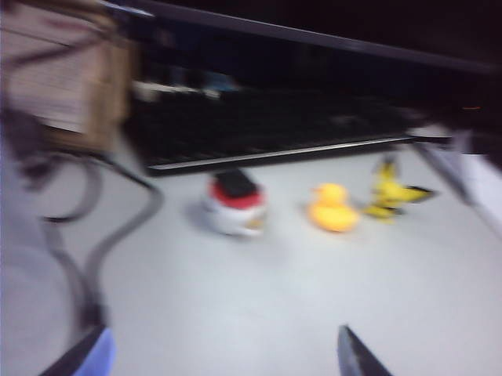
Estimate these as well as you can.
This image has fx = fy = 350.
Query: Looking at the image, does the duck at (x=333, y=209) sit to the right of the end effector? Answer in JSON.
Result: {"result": true}
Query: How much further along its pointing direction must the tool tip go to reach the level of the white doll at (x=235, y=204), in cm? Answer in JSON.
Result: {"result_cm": 20.3}
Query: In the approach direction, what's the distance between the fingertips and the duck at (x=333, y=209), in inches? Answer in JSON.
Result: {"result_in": 10.1}
